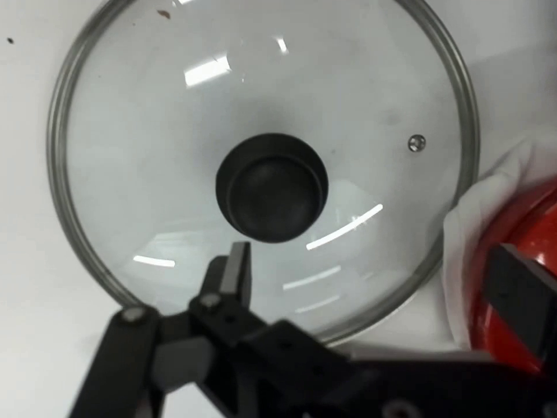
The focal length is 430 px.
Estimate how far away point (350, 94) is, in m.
0.25
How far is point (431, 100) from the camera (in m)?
0.25
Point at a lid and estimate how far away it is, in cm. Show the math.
Position in the image: (263, 122)
Edge pixels: (49, 170), (476, 170)
Apparent size = 476 − 49 = 427 px
True size ≈ 25.3 cm
Distance = focal length × true size ÷ apparent size = 430 × 25.3 ÷ 427 = 25.5 cm
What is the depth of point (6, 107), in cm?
23.5
